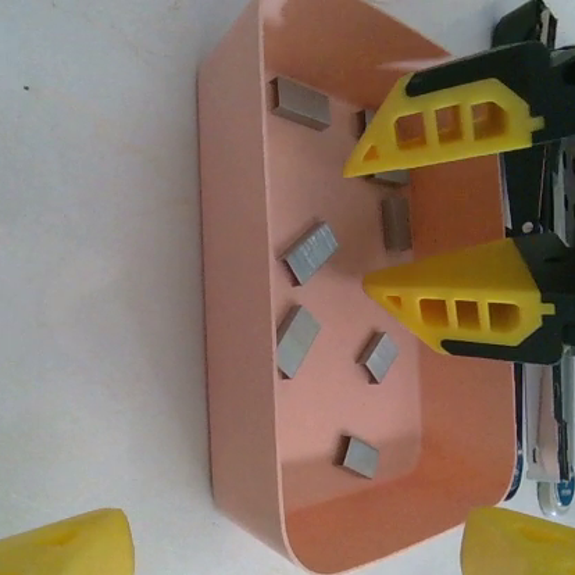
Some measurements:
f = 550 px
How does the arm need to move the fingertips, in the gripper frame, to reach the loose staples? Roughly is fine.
6 mm right; 8 mm up; 134 mm forward
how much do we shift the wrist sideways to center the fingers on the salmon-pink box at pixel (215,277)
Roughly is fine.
25 mm left
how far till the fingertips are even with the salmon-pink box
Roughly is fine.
~92 mm
